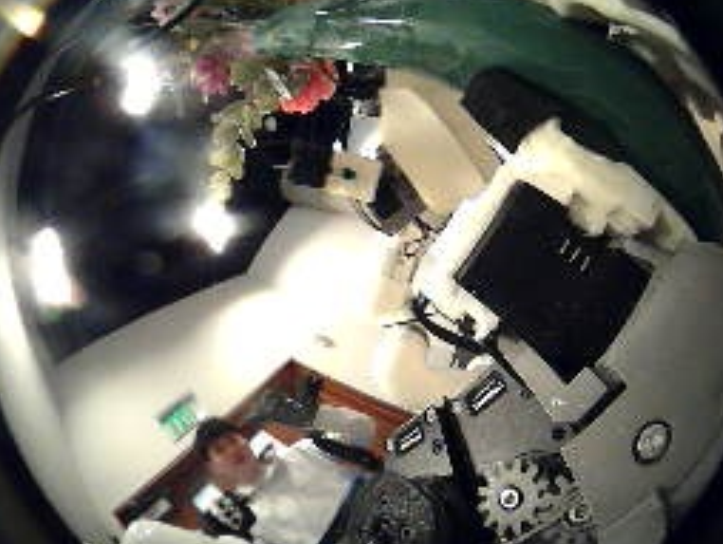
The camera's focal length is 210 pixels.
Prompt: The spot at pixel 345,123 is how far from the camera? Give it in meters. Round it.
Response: Close to 3.63 m.

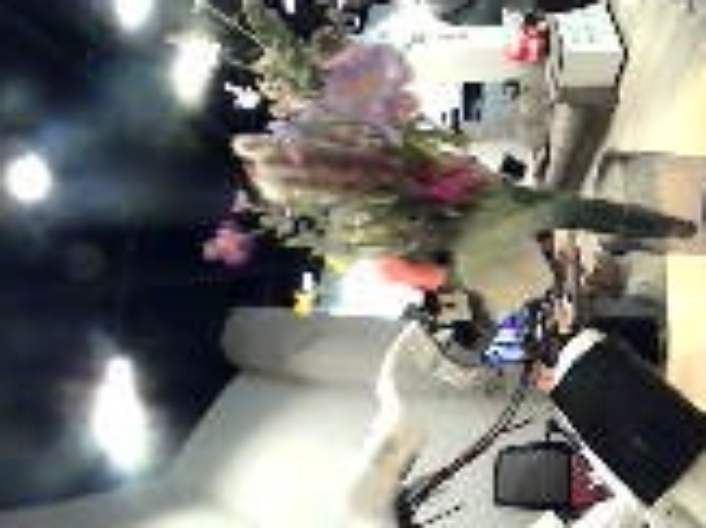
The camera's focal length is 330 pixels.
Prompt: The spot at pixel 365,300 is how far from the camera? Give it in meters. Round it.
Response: Close to 4.21 m.

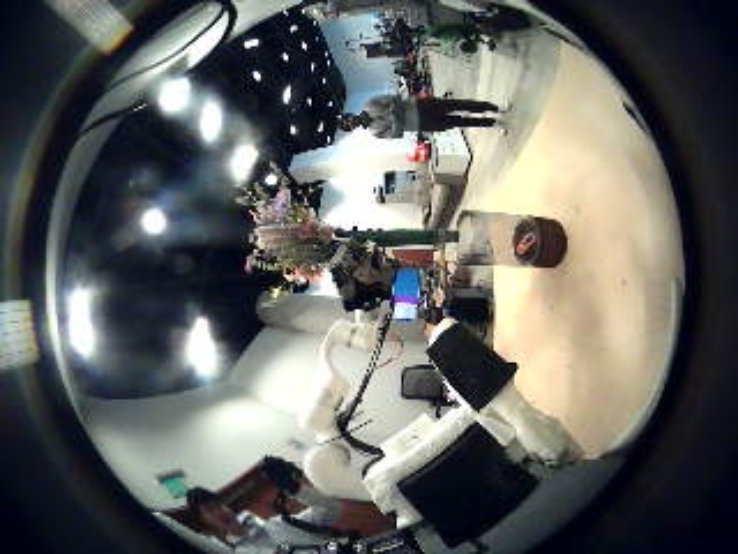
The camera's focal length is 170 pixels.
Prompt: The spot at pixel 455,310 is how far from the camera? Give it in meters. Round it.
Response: Close to 2.10 m.

